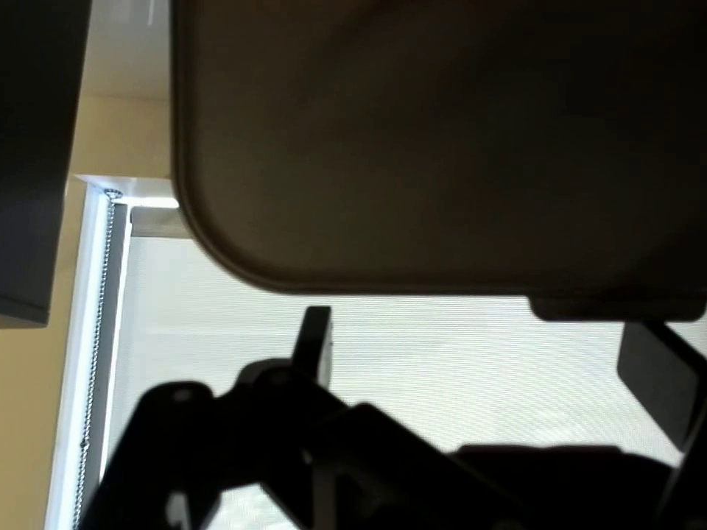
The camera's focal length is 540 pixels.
1. the depth at the dark bin lid near [487, 147]?
13.0 cm
2. Can you tell how far the spot at pixel [375, 245] is from the camera?
13.2 cm
3. What's the distance to the spot at pixel [174, 389] from the camera position?
10.8 cm
4. How long would a straight line from the dark bin lid near [487, 147] to the spot at pixel [206, 222] be?
7.1 cm
5. please estimate depth for the spot at pixel [450, 143]
13.0 cm
6. Camera-to-spot at pixel [445, 111] range?
13.0 cm
7. Give me the depth of the spot at pixel [228, 271].
13.5 cm
